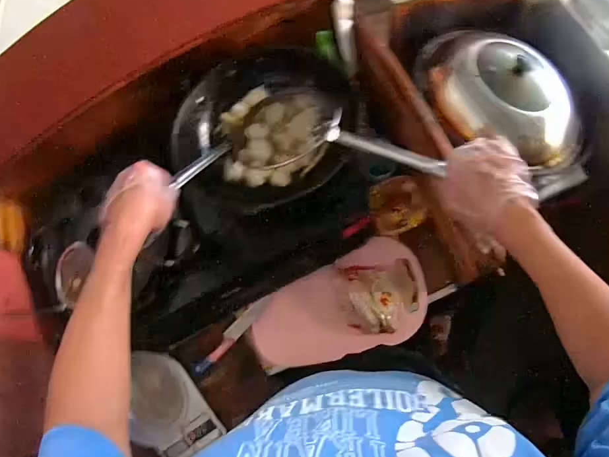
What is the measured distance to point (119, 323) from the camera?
409 millimetres

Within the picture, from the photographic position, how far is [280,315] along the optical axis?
2.497 feet

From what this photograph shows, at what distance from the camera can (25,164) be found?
2.209 ft

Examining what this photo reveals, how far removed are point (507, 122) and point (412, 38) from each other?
0.226m

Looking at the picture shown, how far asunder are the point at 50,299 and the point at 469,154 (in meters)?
0.753

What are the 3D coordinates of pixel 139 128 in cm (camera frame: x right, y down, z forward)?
(-31.2, -19.4, 71.1)

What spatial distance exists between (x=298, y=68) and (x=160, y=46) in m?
0.257

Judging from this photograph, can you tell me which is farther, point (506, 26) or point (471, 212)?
point (506, 26)

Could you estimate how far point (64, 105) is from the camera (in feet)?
2.154

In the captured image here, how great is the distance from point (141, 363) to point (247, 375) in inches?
8.17

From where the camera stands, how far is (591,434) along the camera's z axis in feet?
0.823

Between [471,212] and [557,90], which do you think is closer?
[471,212]

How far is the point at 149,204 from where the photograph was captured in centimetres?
46.2

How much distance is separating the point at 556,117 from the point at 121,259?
71.2cm

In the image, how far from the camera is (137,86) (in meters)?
0.683

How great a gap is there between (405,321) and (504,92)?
1.499 ft

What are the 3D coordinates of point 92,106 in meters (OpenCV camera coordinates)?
(-0.403, -0.242, 0.677)

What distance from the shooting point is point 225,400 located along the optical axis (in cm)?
73.7

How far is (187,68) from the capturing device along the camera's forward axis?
26.83 inches

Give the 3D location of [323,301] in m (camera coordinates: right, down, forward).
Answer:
(0.036, 0.136, 0.760)
